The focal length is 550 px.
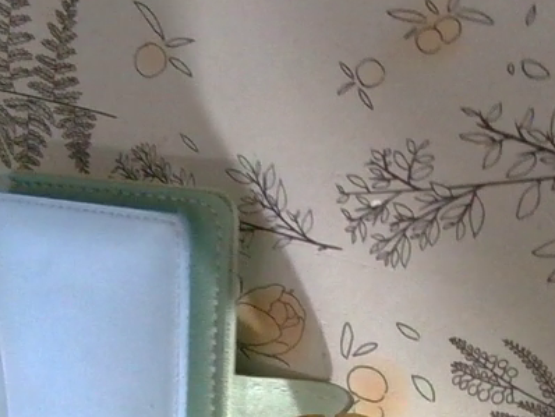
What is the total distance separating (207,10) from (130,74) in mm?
24

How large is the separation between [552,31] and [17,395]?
0.14m

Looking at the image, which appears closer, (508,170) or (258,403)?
(508,170)

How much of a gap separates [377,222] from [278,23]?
0.05m

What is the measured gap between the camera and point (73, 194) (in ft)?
0.39

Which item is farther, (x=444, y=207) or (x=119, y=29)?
(x=119, y=29)

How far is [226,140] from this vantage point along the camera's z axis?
123mm

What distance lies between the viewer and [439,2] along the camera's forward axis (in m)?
0.10

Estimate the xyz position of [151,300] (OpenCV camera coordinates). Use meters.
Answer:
(-0.026, 0.019, 0.114)

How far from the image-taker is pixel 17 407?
0.437ft

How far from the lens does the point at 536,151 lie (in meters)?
0.10

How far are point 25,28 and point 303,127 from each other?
79 mm

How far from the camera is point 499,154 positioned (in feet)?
0.33

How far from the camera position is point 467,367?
10.4 centimetres

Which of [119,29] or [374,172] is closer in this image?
[374,172]

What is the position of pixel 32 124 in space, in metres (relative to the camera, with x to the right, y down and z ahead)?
(-0.062, -0.021, 0.145)

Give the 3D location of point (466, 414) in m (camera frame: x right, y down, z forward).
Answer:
(0.038, 0.041, 0.104)

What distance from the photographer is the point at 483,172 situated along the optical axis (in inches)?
3.98

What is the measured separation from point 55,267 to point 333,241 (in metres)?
0.06

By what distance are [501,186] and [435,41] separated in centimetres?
3.0

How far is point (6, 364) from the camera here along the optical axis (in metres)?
0.13
